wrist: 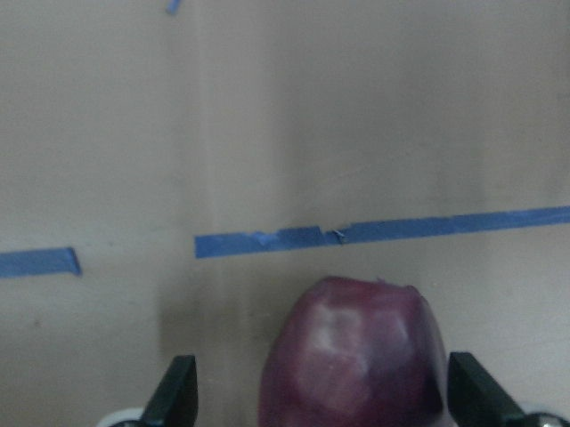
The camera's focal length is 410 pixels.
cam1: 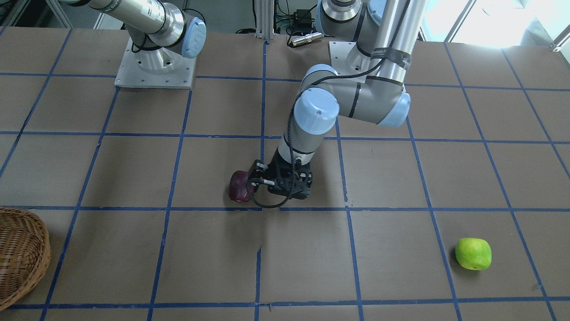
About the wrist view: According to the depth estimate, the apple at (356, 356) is 0.155m from the camera.
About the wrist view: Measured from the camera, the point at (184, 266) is 0.182m away.
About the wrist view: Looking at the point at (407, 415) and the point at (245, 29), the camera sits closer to the point at (407, 415).
